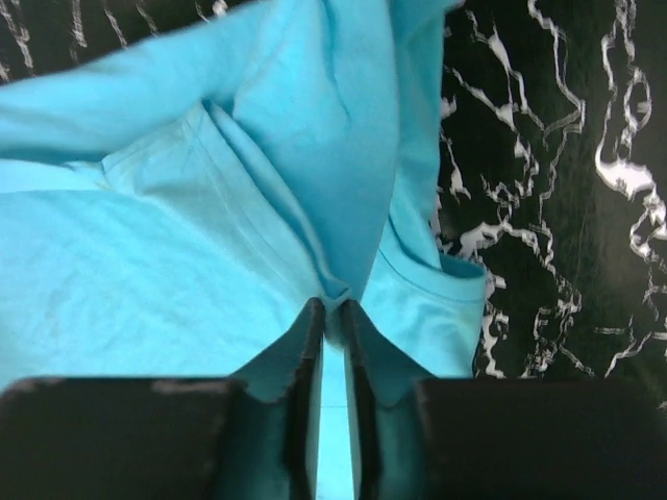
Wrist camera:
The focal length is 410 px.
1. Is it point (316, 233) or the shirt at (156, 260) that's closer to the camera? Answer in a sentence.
Of the two, point (316, 233) and the shirt at (156, 260), the one nearest the camera is point (316, 233).
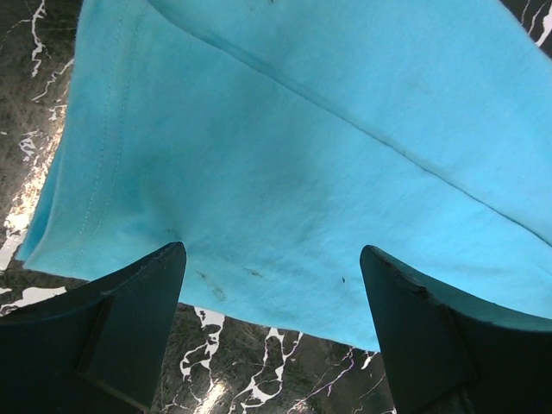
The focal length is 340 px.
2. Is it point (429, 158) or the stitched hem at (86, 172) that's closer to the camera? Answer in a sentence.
Of the two, point (429, 158) and the stitched hem at (86, 172), the one nearest the camera is the stitched hem at (86, 172).
